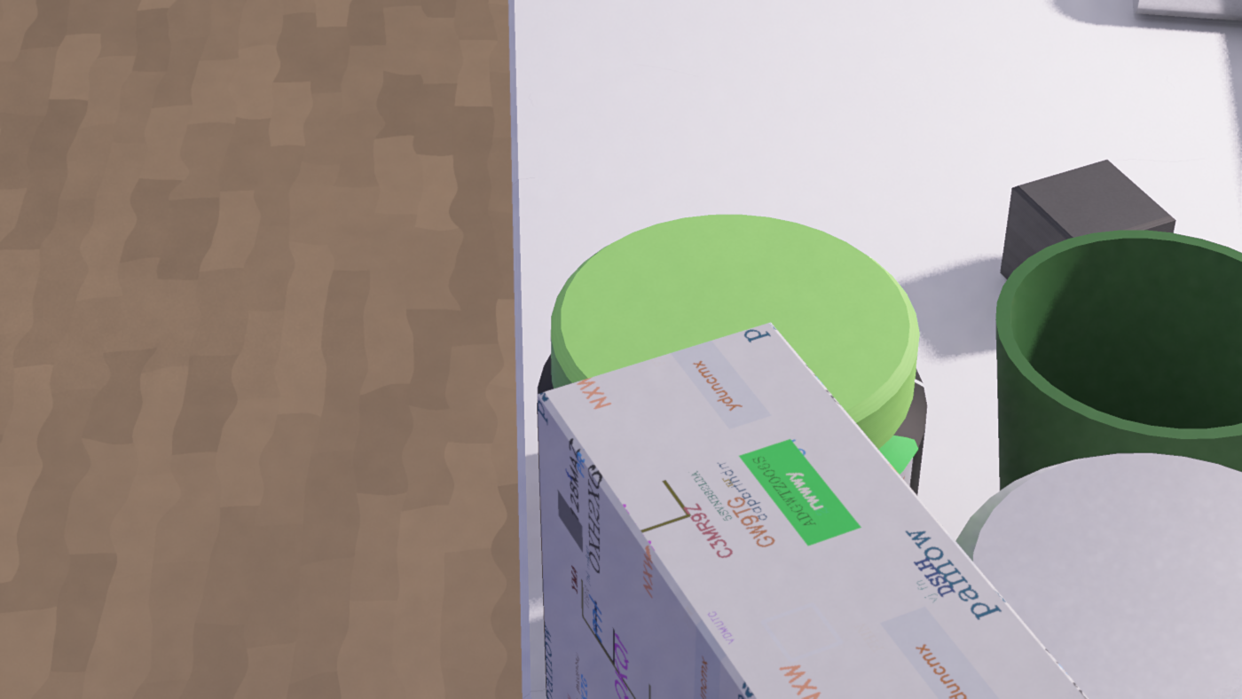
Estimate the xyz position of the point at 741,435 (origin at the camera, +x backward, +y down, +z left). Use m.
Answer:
(-0.305, 0.012, -0.017)

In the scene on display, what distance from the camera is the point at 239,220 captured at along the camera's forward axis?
6.075ft

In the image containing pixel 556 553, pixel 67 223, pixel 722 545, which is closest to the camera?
pixel 722 545

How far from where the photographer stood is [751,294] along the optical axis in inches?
16.83

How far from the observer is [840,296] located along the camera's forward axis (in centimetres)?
42.7

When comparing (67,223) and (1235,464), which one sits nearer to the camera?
(1235,464)

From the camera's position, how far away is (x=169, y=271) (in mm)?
1797

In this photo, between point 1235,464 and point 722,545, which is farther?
point 1235,464

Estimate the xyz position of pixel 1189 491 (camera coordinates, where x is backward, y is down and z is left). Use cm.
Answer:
(-38.3, 2.5, -9.8)

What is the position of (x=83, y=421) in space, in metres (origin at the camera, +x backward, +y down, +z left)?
(-1.656, 0.054, 0.402)

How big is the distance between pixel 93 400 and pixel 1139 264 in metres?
1.294

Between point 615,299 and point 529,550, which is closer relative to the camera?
point 615,299

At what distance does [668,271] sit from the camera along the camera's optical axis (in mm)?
433

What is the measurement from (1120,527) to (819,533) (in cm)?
10.4

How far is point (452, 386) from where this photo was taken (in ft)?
5.536

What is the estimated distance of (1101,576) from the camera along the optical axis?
0.368 meters

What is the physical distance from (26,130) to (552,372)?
162.5 cm

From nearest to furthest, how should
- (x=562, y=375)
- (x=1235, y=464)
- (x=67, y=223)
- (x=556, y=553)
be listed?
(x=556, y=553) < (x=562, y=375) < (x=1235, y=464) < (x=67, y=223)

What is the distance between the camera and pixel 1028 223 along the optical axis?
23.17 inches

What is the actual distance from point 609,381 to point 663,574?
38 mm

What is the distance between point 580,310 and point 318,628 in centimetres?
110.6

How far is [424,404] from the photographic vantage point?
65.77 inches

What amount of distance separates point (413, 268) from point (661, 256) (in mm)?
1377
